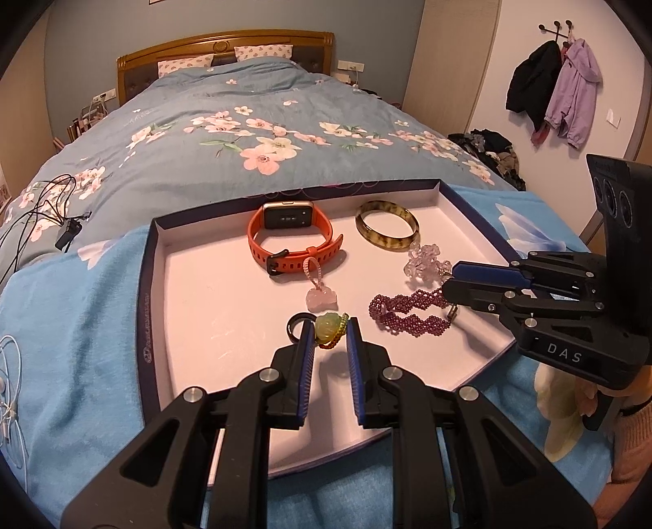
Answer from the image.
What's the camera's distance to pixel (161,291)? Depth: 15.0cm.
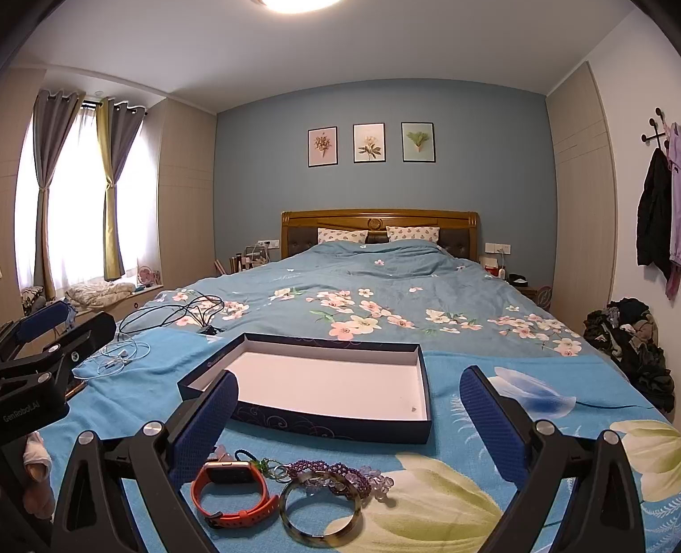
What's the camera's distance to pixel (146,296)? Depth: 200.4cm.
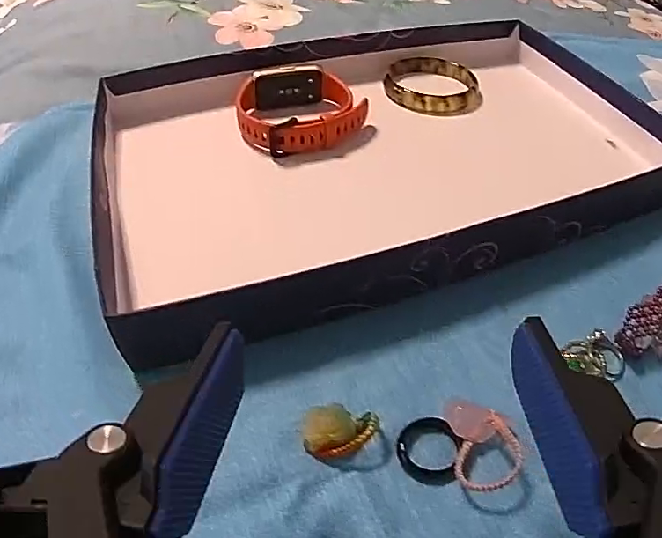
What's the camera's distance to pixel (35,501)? Depth: 7.2cm.
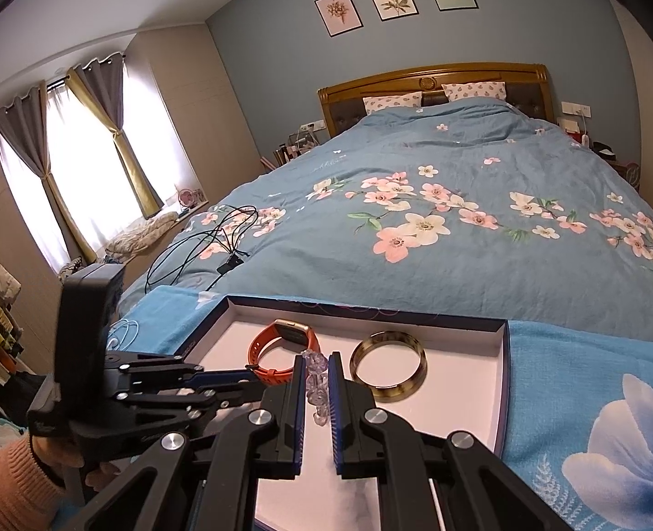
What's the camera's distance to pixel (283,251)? Depth: 55.2cm.
